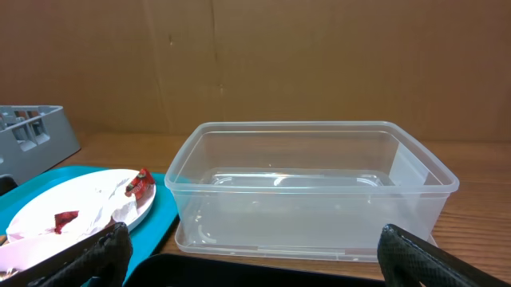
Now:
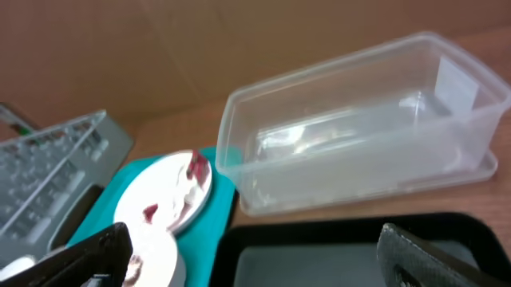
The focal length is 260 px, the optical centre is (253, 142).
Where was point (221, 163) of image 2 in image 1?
[172, 178]
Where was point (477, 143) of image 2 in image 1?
[422, 223]
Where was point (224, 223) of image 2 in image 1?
[151, 251]
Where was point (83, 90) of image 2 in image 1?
[48, 81]
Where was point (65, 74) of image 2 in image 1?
[36, 59]
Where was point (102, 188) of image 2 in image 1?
[16, 184]
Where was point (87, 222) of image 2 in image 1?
out of view
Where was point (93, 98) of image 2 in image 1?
[55, 93]
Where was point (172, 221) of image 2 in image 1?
[88, 236]
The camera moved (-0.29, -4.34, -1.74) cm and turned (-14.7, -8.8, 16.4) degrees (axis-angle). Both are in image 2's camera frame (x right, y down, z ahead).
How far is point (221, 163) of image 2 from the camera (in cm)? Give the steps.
Match in image 1: (172, 178)
Lens distortion: small
Without the rotation = (172, 178) rotated by (14.7, 8.8, -16.4) degrees = (218, 127)
Parallax in y = 127 − 163 = -36 px
Pixels from centre = 127 − 142 = -15 px
Depth = (focal length × move down − pixels from centre × move ahead) ÷ parallax = (260 × (-4.34) − (-15) × (-1.74)) ÷ (-36) = (-1128.4 − 26.1) ÷ (-36) = -1154.5 ÷ (-36) = 32.1 cm
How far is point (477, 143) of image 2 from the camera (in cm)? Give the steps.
Match in image 1: (422, 223)
Lens distortion: small
Without the rotation = (422, 223) rotated by (14.7, 8.8, -16.4) degrees = (489, 99)
Parallax in y = 99 − 143 = -44 px
Pixels from centre = 99 − 142 = -43 px
Depth = (focal length × move down − pixels from centre × move ahead) ÷ parallax = (260 × (-4.34) − (-43) × (-1.74)) ÷ (-44) = (-1128.4 − 74.82) ÷ (-44) = -1203.22 ÷ (-44) = 27.3 cm
